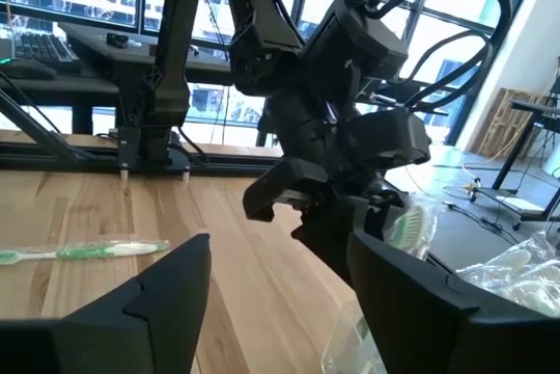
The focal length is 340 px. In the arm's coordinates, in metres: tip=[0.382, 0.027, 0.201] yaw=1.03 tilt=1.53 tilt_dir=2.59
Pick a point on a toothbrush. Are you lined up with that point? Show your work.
Toothbrush: at (3, 258)
Spot straight below the gripper: below the picture
Offset right in the picture ≈ -0.251 m
Offset up in the picture ≈ 0.201 m
Picture right, in the arm's axes = (cos(yaw), sin(yaw)) = (cos(1.03), sin(1.03)) = (0.515, 0.857)
Picture up, in the arm's axes = (-sin(yaw), cos(yaw)) = (-0.857, 0.515)
Move = offset right × picture right + offset up × picture up = -0.251 × (0.515, 0.857) + 0.201 × (-0.857, 0.515) = (-0.302, -0.112) m
Target = tip + move = (0.382, 0.027) + (-0.302, -0.112) = (0.080, -0.085) m
Length of the move = √((-0.302)² + (-0.112)²) = 0.322 m
Lined up (within 0.02 m)? 0.322 ≥ 0.02, so no
